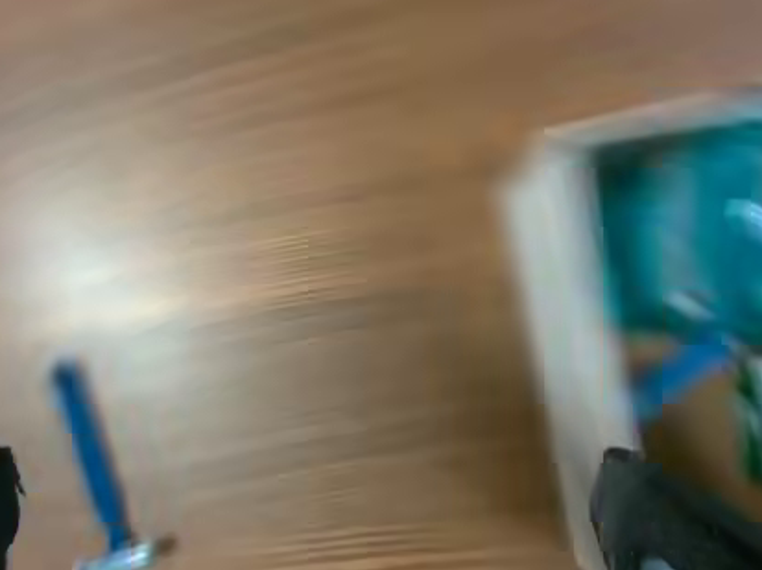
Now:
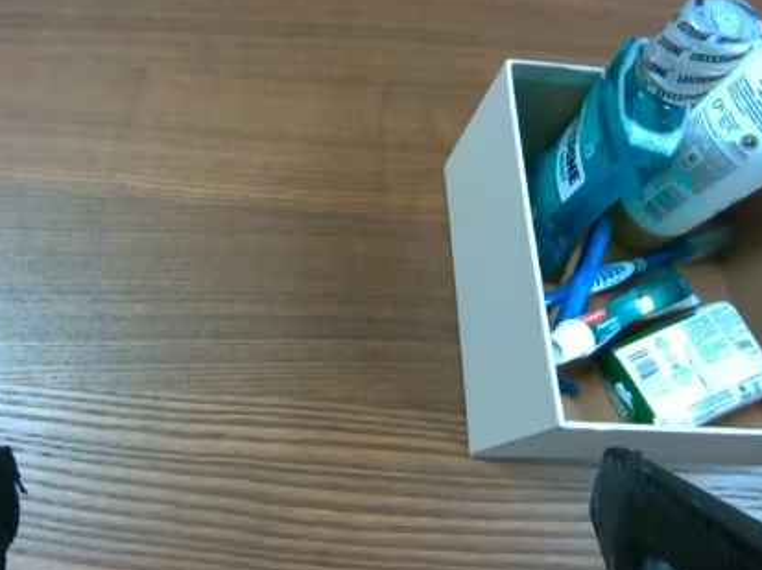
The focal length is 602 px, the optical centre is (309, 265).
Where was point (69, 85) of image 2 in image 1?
[51, 202]
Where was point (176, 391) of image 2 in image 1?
[250, 537]
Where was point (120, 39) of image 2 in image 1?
[87, 123]
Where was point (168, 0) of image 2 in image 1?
[124, 49]
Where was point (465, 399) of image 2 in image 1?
[561, 497]
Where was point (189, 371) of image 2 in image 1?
[257, 513]
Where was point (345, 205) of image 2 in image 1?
[387, 281]
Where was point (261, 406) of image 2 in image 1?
[337, 538]
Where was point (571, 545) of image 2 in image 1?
out of view
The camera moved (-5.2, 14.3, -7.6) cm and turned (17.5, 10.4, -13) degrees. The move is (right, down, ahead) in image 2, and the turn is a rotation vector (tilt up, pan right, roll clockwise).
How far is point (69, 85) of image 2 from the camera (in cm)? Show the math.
Same point in image 1: (51, 202)
Lens distortion: small
With the camera's turn undone = (51, 202) rotated by (-17.5, -10.4, 13) degrees = (-88, 313)
Parallax in y = 313 − 85 = 228 px
Pixels from centre = 313 − 265 = 48 px
Depth = (focal length × move down − pixels from centre × move ahead) ÷ parallax = (602 × 14.3 − 48 × (-7.6)) ÷ 228 = (8608.6 − (-364.8)) ÷ 228 = 8973.4 ÷ 228 = 39.4 cm
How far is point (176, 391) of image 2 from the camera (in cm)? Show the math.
Same point in image 1: (250, 537)
Lens distortion: small
With the camera's turn undone = (250, 537) rotated by (-17.5, -10.4, 13) degrees = (7, 783)
Parallax in y = 783 − 391 = 392 px
Pixels from centre = 783 − 265 = 518 px
Depth = (focal length × move down − pixels from centre × move ahead) ÷ parallax = (602 × 14.3 − 518 × (-7.6)) ÷ 392 = (8608.6 − (-3936.8)) ÷ 392 = 12545.4 ÷ 392 = 32.0 cm
